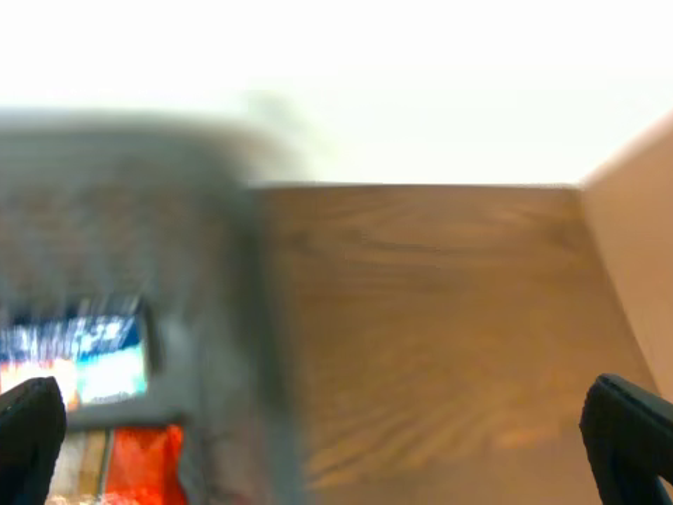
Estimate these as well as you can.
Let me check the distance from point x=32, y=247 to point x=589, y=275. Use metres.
~0.726 m
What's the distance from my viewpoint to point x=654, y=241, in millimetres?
602 mm.
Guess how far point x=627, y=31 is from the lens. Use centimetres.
About 44.4 cm from the camera.
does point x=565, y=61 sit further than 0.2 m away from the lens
yes
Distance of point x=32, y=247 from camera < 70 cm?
yes
